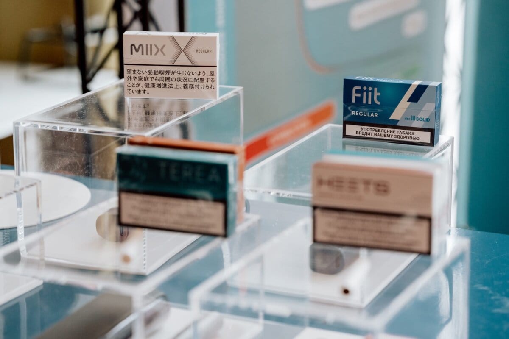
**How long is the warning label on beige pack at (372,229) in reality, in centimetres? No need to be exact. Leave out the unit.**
7

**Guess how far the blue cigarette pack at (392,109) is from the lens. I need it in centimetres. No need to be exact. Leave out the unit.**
88

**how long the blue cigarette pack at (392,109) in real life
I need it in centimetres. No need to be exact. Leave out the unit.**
7

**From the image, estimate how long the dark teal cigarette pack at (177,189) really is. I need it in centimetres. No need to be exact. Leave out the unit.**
7

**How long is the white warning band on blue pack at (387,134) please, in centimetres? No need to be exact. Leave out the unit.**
7

